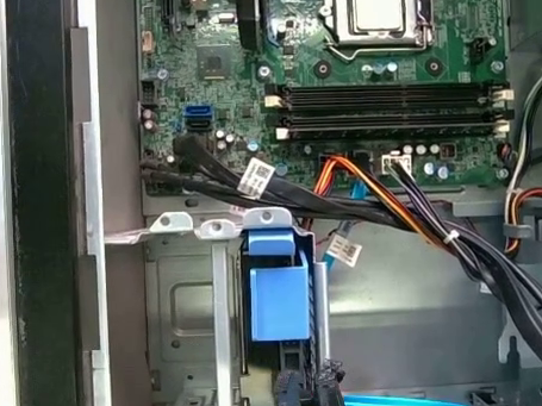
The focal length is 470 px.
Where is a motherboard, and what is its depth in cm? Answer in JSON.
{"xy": [305, 38], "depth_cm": 31.0}
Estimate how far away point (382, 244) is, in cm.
32.8
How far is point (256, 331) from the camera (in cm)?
16.7
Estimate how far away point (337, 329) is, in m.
0.33
